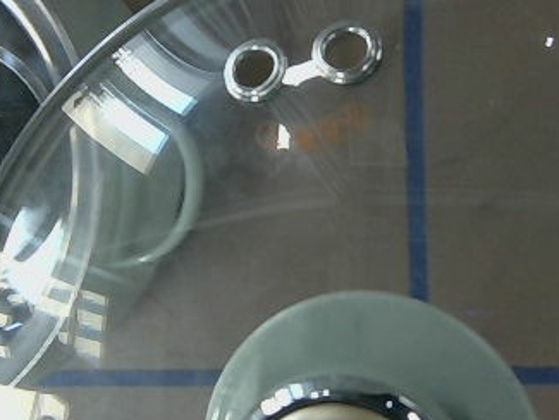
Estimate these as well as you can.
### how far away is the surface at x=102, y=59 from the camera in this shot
0.21 m

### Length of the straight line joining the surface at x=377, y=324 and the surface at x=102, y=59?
0.11 m

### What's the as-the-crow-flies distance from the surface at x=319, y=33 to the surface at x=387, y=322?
0.09 m

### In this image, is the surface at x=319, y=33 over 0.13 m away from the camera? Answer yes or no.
Yes

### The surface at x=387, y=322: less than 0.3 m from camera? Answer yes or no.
Yes

